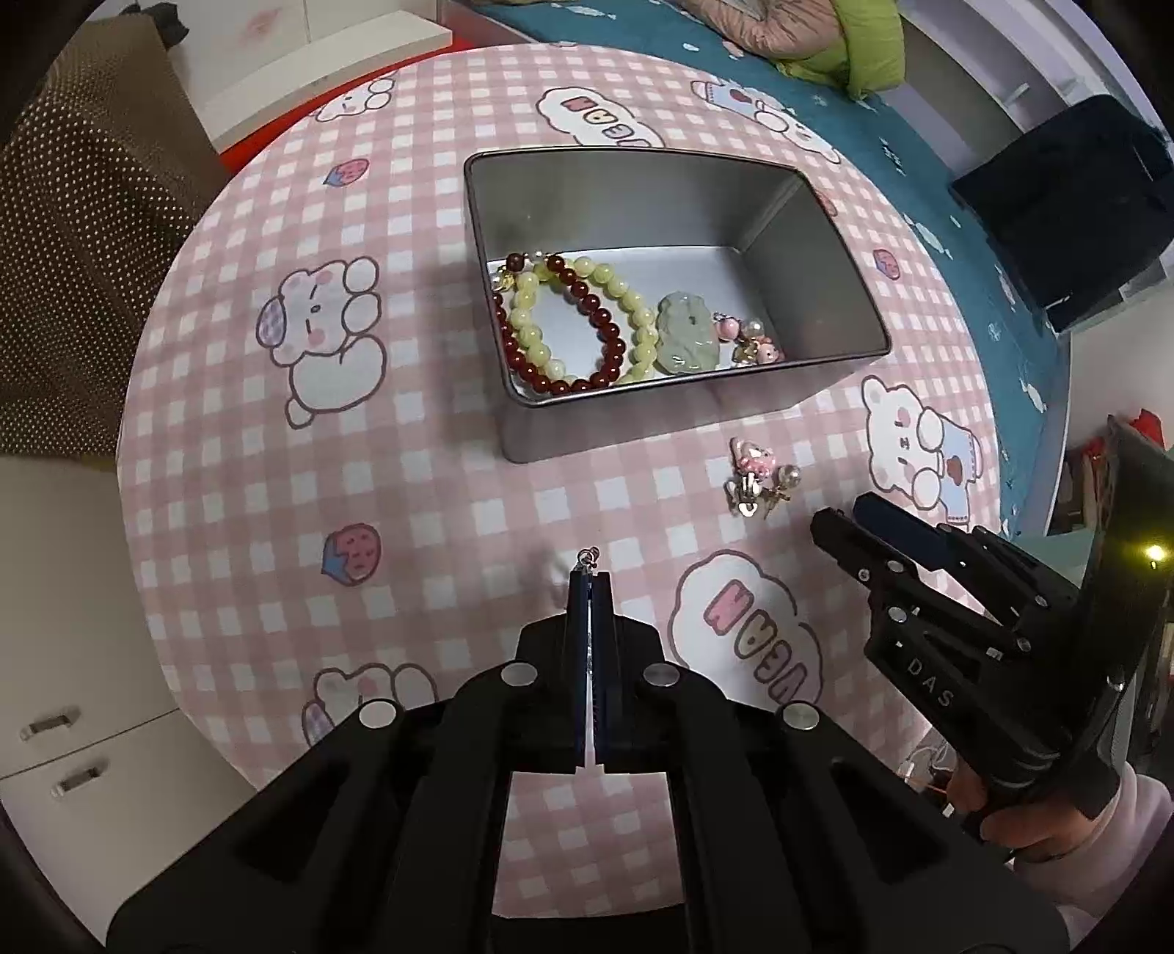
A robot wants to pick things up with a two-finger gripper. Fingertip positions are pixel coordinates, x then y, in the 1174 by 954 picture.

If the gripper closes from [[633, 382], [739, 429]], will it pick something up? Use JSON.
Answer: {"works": false, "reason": "slips"}

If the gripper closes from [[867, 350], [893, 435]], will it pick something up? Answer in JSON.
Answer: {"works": false, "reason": "misses"}

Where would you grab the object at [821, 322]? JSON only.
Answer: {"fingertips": [[633, 465], [665, 282]]}

